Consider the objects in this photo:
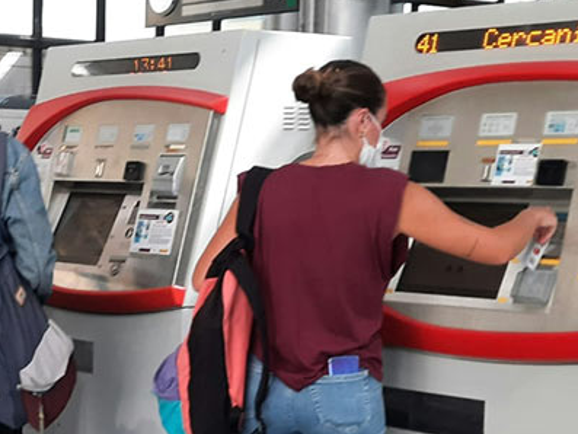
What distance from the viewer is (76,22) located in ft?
48.6

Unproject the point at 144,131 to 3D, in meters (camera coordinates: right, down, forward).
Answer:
(-0.44, -0.26, 3.88)

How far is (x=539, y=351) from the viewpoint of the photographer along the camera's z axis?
272cm

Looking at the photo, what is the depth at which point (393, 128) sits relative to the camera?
3.21m

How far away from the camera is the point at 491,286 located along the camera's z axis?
2.89 metres

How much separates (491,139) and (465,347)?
1.61 feet

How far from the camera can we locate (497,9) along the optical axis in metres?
3.04

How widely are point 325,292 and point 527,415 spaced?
0.55 m

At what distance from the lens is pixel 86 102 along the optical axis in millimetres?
4134

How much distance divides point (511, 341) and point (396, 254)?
32 cm

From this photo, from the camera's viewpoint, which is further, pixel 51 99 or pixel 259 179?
pixel 51 99

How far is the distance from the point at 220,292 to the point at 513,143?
2.55 feet

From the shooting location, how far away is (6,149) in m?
2.88

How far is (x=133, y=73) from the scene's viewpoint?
4025 mm

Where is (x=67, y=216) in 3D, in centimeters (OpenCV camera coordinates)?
(-71, 0, 410)

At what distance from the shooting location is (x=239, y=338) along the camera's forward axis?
265 centimetres

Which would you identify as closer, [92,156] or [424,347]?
[424,347]

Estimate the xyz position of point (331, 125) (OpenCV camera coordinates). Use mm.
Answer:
(87, -188, 2659)

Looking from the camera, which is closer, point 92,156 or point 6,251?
point 6,251

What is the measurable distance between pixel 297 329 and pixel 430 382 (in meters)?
0.50

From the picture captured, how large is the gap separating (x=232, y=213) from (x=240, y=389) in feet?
1.24
